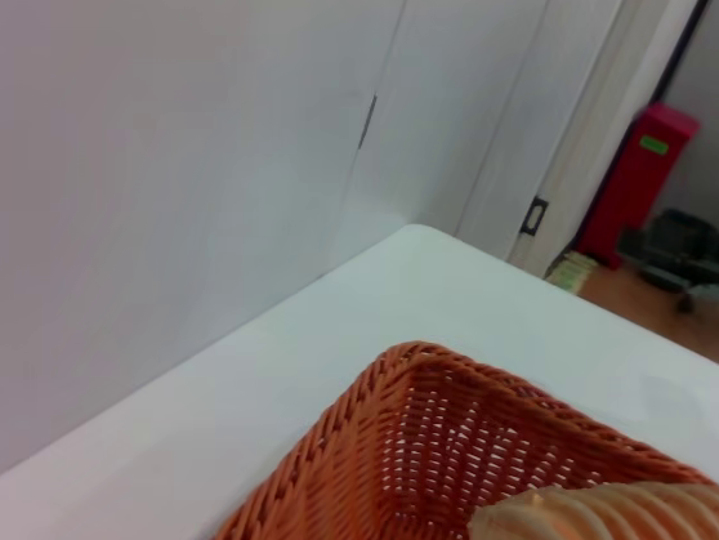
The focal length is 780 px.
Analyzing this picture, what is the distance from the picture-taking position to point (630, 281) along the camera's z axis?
2.665m

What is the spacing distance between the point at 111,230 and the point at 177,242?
0.190 ft

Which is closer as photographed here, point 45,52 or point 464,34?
point 45,52

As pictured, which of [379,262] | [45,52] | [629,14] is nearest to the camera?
[45,52]

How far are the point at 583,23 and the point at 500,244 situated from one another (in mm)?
379

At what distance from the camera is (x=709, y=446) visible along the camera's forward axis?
1.919ft

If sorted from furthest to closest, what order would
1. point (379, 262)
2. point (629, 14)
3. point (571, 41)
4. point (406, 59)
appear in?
point (629, 14) → point (571, 41) → point (379, 262) → point (406, 59)

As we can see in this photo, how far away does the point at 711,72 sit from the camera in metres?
2.531

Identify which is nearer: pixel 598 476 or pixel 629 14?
pixel 598 476

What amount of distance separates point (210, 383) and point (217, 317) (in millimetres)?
44

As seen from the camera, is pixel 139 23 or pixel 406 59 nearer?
pixel 139 23

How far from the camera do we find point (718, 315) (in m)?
2.626

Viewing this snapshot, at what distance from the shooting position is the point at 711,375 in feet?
2.253

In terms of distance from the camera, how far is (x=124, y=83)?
33.0 cm

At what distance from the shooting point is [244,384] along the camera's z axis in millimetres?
493

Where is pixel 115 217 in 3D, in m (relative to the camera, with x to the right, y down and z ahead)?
(-0.113, -0.024, 0.366)

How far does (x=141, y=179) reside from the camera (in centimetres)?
37.0

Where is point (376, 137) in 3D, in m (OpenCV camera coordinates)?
(0.013, -0.102, 0.602)

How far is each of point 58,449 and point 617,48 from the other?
6.495ft

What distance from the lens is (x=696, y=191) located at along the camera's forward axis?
8.739 feet

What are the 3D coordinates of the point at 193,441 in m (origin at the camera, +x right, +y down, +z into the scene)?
(-0.092, 0.095, 0.437)

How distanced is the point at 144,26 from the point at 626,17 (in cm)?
195.5
